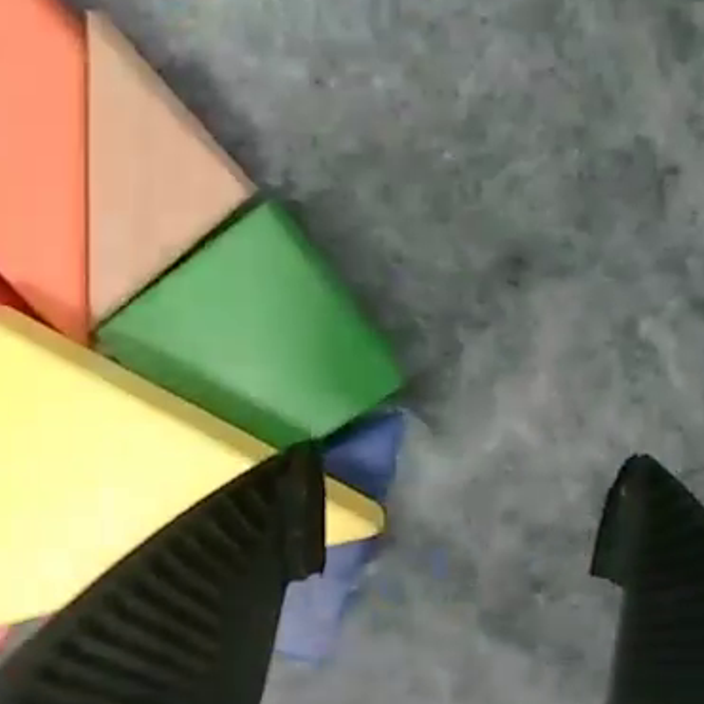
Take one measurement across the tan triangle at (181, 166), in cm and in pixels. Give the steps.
Actual span: about 2.3 cm
Endpoints: (90, 167), (236, 166)
Span in pixels = sqrt((236 - 90)^2 + (167 - 166)^2) = 146 px
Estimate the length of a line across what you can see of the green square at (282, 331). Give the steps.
Actual span: about 3.3 cm
Endpoints: (191, 401), (342, 286)
Span in pixels = sqrt((342 - 191)^2 + (401 - 286)^2) = 190 px
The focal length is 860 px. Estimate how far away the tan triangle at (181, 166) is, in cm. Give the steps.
Distance = focal length * actual span / span in pixels = 860 * 2.3 / 146 = 13.5 cm
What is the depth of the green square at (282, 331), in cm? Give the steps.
Distance = focal length * actual span / span in pixels = 860 * 3.3 / 190 = 14.9 cm
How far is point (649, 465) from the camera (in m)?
0.121
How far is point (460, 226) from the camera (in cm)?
14.5
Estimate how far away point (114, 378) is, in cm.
14.2
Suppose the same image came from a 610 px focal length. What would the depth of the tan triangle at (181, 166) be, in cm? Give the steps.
Distance = focal length * actual span / span in pixels = 610 * 2.3 / 146 = 9.6 cm
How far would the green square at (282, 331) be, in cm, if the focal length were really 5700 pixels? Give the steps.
Distance = focal length * actual span / span in pixels = 5700 * 3.3 / 190 = 99.0 cm
